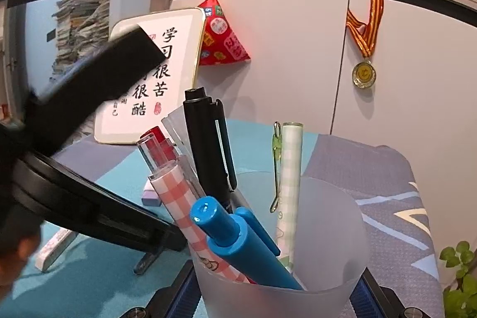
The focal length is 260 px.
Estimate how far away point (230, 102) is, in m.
0.667
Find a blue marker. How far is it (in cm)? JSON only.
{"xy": [236, 237], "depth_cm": 7.0}
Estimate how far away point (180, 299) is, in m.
0.084
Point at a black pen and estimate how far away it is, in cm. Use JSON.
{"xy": [203, 112], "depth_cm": 7.9}
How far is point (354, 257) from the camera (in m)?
0.110
